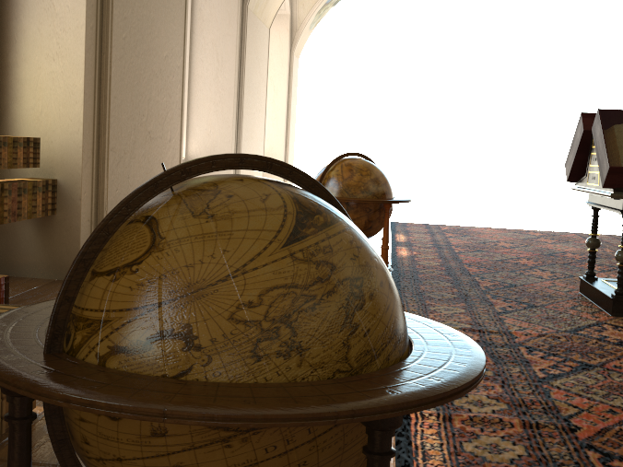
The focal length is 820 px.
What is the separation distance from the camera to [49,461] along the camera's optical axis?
12.0 feet

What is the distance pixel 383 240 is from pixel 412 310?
3.47 feet

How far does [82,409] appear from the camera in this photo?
152 centimetres

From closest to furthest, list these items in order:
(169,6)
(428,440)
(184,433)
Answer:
(184,433), (428,440), (169,6)

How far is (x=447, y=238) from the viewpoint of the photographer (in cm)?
1428

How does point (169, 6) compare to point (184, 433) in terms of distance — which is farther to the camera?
point (169, 6)

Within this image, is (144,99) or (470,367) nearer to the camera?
(470,367)

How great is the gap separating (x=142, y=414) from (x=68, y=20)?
7236mm

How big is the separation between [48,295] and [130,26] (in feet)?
10.9

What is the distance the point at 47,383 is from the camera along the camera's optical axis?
1.58m

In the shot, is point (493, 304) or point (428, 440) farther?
point (493, 304)

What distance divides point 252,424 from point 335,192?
22.7ft

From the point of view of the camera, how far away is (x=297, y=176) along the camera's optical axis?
2176mm

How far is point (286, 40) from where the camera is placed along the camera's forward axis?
23376 mm

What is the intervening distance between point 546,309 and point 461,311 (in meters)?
0.96

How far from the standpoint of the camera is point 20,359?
1.73m

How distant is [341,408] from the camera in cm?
154

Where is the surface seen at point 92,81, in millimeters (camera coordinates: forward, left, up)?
(8242, 2236, 1553)

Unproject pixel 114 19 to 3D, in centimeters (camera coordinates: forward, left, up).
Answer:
(852, 208, 226)

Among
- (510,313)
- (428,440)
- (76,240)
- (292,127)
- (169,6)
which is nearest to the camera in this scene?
(428,440)

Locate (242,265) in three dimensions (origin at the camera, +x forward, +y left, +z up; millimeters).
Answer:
(1732, 146, -69)

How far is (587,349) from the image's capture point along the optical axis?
6.39 metres

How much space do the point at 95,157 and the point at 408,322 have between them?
6712 millimetres
